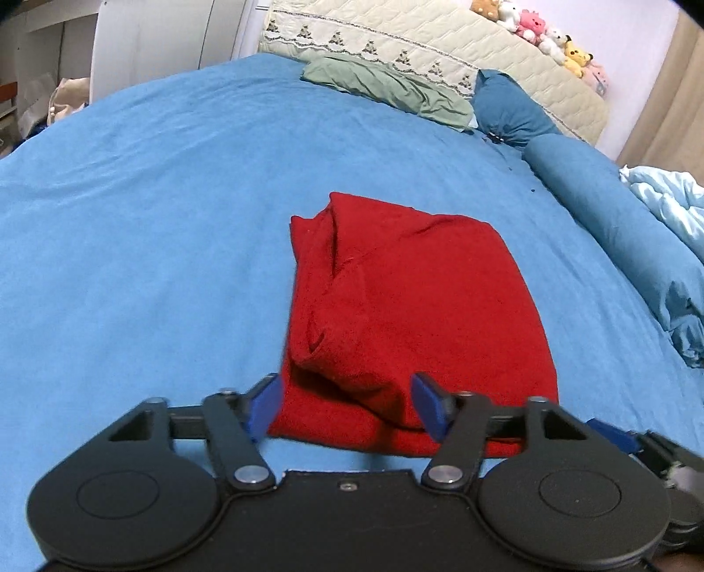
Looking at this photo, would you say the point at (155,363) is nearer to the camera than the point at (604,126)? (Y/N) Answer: Y
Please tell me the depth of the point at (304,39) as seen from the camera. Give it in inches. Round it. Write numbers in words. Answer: forty-two inches
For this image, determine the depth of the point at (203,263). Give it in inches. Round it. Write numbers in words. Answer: nine inches
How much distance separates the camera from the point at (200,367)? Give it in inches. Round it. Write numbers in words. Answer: seven inches
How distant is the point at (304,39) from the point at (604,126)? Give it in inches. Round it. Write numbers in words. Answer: sixty-one inches
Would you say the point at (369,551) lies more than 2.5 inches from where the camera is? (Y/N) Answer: N
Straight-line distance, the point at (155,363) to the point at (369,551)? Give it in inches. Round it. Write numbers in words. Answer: six inches
